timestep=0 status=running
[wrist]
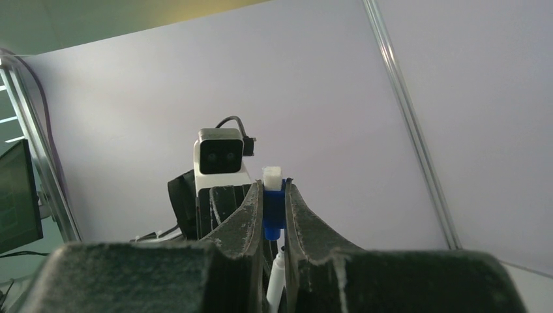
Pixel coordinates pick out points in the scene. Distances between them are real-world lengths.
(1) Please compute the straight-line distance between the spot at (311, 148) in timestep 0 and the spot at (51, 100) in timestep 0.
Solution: 69.7 cm
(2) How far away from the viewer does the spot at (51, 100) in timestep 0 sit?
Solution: 70.1 cm
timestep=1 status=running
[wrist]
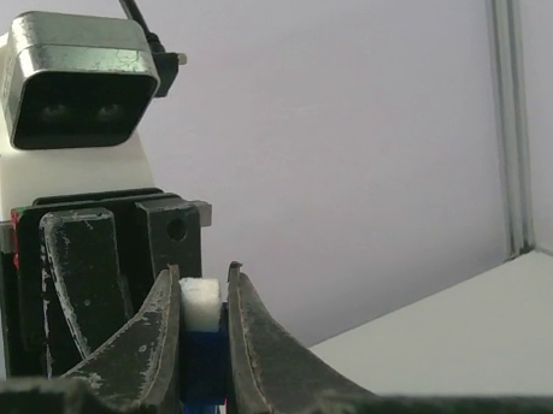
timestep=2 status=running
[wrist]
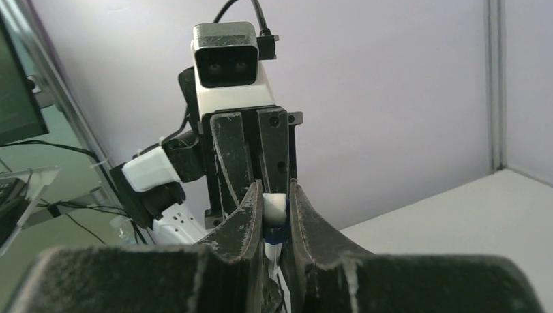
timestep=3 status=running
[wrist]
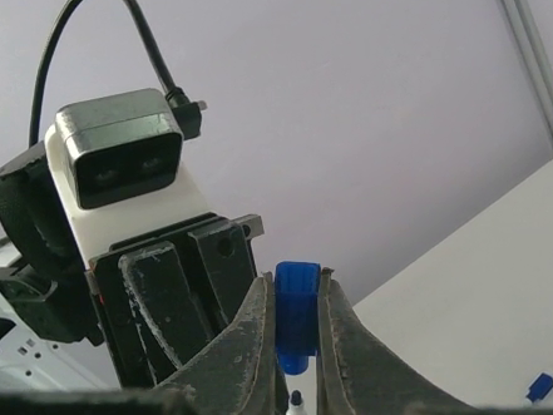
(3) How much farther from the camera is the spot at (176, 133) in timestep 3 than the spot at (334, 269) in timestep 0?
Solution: 17.6 cm
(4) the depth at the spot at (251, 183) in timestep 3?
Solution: 82.8 cm
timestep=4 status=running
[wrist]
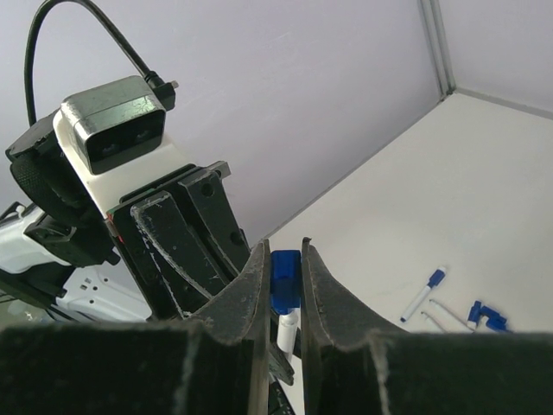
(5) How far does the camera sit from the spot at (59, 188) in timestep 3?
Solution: 22.6 cm
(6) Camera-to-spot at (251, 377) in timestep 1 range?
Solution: 7.6 cm
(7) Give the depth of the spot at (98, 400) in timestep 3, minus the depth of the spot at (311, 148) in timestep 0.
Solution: -81.7 cm
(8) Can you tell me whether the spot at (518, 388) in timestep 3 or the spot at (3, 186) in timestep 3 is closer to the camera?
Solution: the spot at (3, 186) in timestep 3
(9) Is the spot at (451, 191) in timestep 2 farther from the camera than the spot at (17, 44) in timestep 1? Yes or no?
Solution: yes
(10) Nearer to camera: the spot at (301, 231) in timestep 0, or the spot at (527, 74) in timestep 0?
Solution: the spot at (301, 231) in timestep 0
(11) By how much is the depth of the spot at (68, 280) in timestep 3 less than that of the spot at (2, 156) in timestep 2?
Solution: 31.8 cm
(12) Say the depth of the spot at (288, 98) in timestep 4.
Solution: 79.8 cm
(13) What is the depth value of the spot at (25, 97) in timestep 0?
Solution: 65.8 cm
